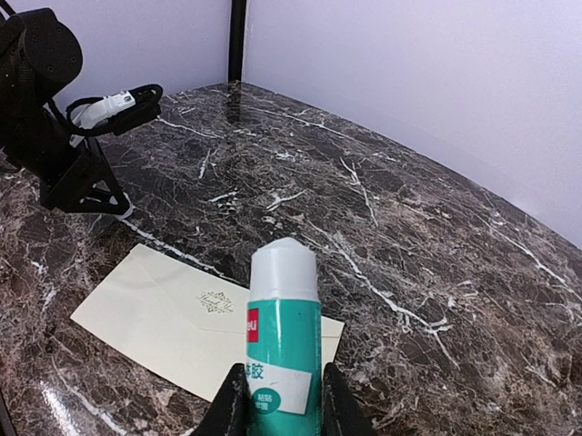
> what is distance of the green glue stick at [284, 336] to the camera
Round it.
Measured from the camera, the green glue stick at [284, 336] is 0.08 meters away.
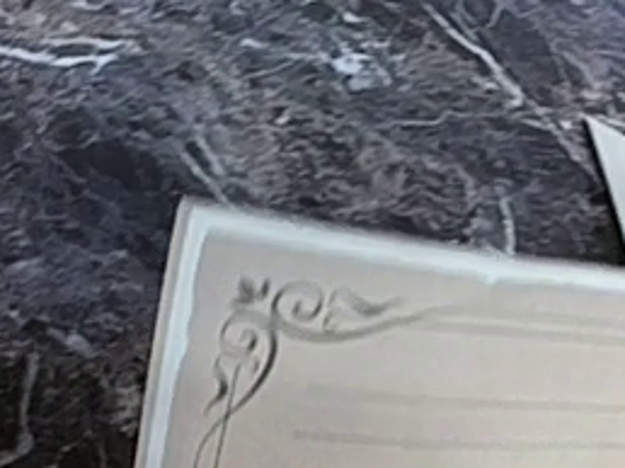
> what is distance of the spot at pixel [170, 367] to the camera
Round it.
Measured from the camera, the spot at pixel [170, 367] is 0.16 meters away.
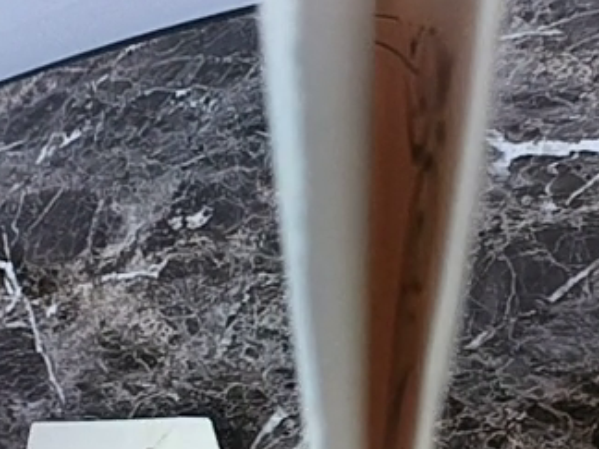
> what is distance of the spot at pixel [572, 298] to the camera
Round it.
Measured from the camera, the spot at pixel [572, 298] is 0.24 meters away.
